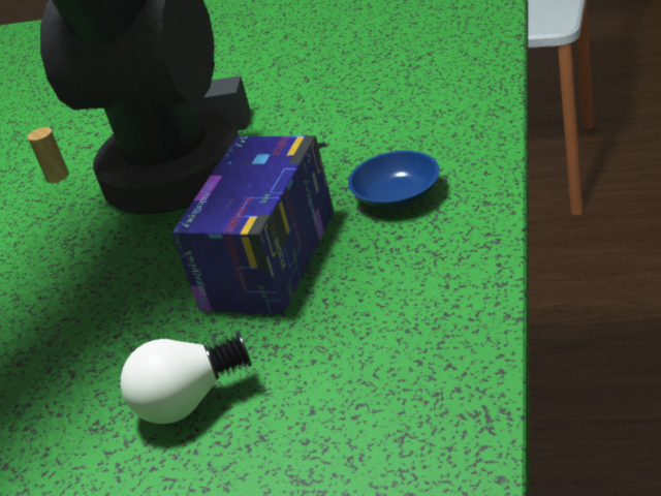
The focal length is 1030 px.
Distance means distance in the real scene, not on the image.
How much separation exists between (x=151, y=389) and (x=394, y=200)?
10.35 inches

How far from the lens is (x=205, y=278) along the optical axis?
2.521 ft

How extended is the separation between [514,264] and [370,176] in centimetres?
17.2

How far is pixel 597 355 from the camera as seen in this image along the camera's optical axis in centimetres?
199.8

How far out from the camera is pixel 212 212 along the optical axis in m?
0.759

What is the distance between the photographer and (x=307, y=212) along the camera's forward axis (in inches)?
31.79

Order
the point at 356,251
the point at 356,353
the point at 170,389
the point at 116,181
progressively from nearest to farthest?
1. the point at 170,389
2. the point at 356,353
3. the point at 356,251
4. the point at 116,181

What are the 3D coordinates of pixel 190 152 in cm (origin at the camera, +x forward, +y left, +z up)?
(92.5, 12.5, 8.5)

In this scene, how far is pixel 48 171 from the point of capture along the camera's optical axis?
0.996 metres

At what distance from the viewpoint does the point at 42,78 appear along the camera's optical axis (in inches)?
47.83

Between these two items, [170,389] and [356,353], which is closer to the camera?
[170,389]

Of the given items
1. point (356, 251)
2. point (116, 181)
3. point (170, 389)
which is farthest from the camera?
point (116, 181)

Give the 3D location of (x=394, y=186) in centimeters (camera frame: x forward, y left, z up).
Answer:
(87.1, -5.4, 5.2)

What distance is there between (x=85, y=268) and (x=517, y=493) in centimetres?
43.9

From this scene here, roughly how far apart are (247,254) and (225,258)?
0.062ft

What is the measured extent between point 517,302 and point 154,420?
26.3 cm

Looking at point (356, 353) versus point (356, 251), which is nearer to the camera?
point (356, 353)

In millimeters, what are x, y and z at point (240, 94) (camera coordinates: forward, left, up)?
(1005, 88, 149)

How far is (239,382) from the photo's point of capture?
0.718 meters

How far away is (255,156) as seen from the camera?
0.812 meters

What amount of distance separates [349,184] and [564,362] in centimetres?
125.8

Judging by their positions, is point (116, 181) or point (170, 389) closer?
point (170, 389)

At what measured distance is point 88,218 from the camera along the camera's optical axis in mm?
937
